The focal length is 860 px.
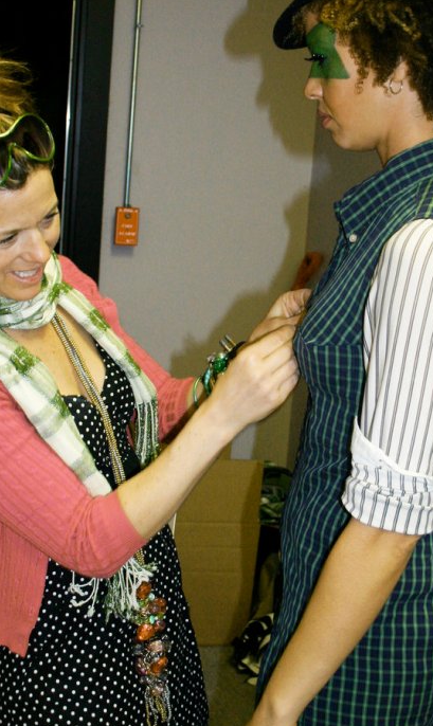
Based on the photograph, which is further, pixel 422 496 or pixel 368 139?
pixel 368 139

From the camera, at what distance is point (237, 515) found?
275cm

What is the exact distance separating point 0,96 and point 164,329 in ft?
7.18

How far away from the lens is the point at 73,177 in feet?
10.4

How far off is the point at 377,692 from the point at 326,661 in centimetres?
13

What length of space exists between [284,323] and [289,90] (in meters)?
2.27

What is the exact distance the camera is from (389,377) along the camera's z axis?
0.84 meters

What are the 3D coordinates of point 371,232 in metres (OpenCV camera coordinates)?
(0.17, -0.15, 0.96)

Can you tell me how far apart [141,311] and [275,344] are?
230 centimetres

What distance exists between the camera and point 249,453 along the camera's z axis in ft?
11.7

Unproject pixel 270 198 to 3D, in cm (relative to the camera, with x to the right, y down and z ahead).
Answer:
(21, -64, 334)

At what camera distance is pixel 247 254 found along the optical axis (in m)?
3.37

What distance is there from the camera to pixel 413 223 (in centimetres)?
85

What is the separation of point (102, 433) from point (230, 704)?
1.53 meters

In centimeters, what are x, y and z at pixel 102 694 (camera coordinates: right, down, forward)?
(-16, 47, 122)

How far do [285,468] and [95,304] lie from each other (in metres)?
1.93

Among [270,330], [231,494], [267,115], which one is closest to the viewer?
[270,330]

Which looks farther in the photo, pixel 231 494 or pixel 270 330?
pixel 231 494

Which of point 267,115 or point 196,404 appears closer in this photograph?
point 196,404

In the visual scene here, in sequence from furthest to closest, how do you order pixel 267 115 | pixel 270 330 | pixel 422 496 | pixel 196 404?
pixel 267 115 > pixel 196 404 > pixel 270 330 > pixel 422 496

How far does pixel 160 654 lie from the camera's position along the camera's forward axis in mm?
1288

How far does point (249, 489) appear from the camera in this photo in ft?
9.00

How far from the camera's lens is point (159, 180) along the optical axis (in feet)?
10.6
